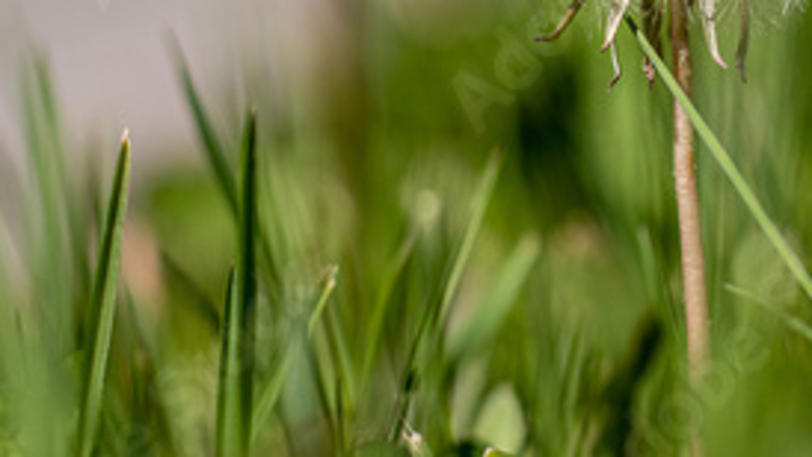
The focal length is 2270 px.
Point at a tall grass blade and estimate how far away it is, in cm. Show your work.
Position in the image: (247, 283)
Edge pixels: (244, 452), (250, 111)
Size in pixels = √((250 - 244)² + (452 - 111)²) = 341 px
Physical size ≈ 4.6 cm
Depth = focal length · physical size / size in pixels = 2270 · 4.6 / 341 = 30.6 cm
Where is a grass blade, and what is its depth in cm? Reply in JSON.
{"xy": [769, 227], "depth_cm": 29.0}
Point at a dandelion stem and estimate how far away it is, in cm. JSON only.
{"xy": [689, 200], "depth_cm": 29.0}
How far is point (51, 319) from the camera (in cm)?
31.4
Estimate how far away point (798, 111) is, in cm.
40.2
